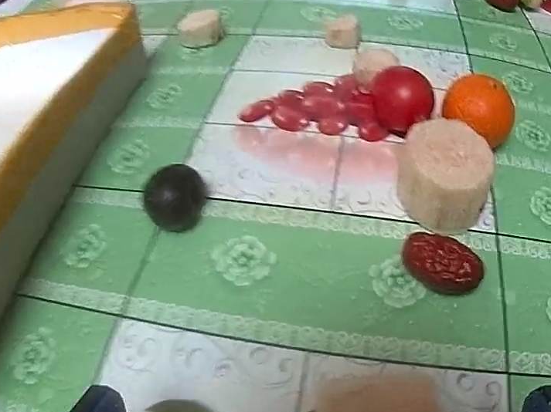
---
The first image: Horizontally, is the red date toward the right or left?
right
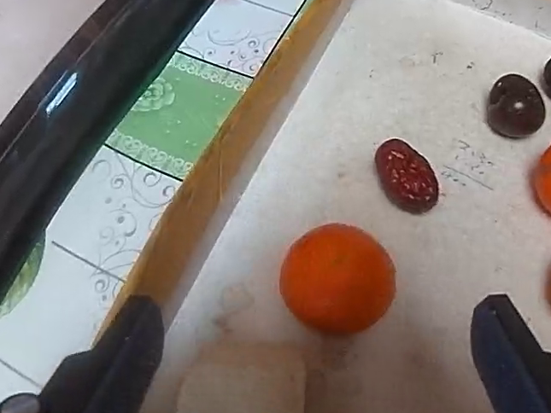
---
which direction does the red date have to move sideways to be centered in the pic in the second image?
left
